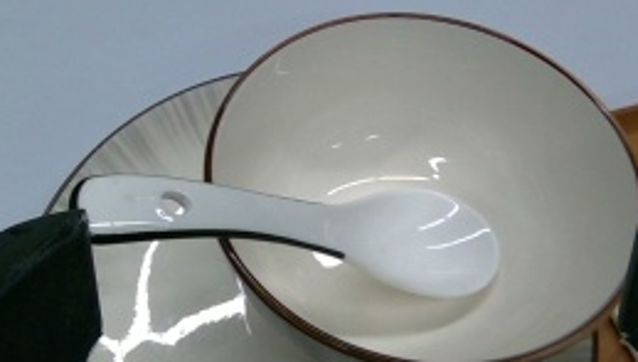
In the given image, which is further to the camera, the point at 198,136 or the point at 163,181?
the point at 198,136

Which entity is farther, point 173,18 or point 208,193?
point 173,18

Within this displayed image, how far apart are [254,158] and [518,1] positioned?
0.672 ft

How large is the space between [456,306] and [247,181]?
3.24 inches

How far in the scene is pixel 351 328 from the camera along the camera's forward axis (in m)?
0.175

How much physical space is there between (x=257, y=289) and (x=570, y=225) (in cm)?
9.9

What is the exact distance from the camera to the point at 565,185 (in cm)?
16.4

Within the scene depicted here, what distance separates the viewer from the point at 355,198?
18.7 cm

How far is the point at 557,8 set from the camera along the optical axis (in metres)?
0.293

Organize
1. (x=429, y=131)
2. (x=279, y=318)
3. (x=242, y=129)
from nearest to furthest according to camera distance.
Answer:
(x=279, y=318), (x=242, y=129), (x=429, y=131)

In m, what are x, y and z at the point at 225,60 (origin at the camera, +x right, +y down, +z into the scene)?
(-0.045, -0.058, 0.265)

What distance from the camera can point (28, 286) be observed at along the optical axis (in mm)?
70

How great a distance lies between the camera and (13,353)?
66 millimetres

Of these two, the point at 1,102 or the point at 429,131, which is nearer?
the point at 429,131

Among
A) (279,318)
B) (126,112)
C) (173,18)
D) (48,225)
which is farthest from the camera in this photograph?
(173,18)

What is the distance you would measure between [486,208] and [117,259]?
0.132 meters

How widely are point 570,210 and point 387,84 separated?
0.070 metres

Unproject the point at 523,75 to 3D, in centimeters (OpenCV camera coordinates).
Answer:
(6.4, -3.3, 16.9)

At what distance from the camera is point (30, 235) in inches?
3.14

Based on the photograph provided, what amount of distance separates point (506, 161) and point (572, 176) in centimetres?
2.3

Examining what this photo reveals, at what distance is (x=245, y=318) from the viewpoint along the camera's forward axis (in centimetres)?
18.5

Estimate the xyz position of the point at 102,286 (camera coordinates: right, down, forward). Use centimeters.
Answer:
(-7.6, 3.7, 18.5)

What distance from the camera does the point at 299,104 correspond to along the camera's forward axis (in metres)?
0.173
